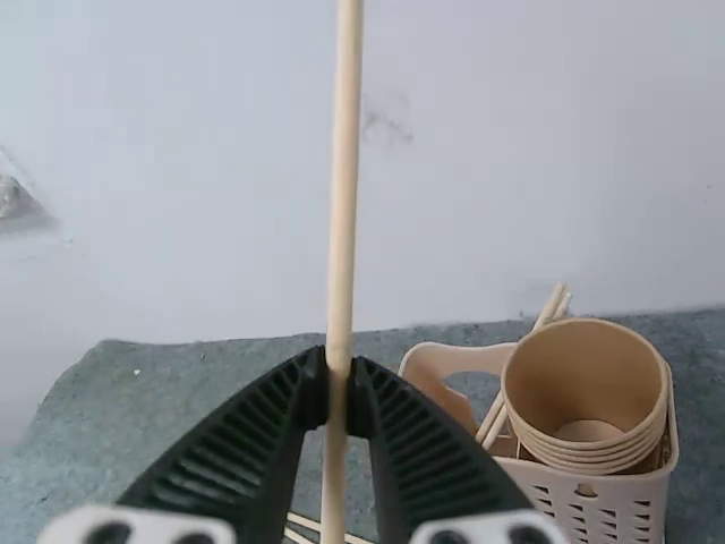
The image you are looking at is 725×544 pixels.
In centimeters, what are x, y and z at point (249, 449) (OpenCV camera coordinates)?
(-2.2, 3.2, 9.2)

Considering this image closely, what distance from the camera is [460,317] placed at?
54.7cm

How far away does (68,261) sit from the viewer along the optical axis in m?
0.649

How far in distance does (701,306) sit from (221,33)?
46.5 cm

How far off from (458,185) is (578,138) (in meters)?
0.099

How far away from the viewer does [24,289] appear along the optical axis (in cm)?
71.8

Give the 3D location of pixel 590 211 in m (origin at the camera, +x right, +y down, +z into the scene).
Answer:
(0.177, -0.050, 0.420)

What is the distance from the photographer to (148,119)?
0.465m

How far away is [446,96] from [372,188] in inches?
4.31

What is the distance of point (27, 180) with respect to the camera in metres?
0.564

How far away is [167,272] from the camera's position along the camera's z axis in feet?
2.024

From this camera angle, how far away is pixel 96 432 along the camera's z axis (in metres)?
0.638

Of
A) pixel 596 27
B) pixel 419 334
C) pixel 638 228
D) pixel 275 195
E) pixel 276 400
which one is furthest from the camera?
pixel 419 334

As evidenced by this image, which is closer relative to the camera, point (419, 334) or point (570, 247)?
point (570, 247)

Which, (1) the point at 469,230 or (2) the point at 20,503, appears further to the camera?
(2) the point at 20,503

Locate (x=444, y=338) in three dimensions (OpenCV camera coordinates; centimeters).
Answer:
(7.5, 7.0, 54.6)

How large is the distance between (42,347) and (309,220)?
23.29 inches

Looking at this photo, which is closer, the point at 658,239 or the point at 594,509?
the point at 594,509

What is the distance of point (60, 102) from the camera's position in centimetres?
47.5

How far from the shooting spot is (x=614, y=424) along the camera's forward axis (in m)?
0.300

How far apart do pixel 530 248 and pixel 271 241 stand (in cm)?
26.1

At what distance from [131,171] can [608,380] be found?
0.468 meters

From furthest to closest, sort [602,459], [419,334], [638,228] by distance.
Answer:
1. [419,334]
2. [638,228]
3. [602,459]
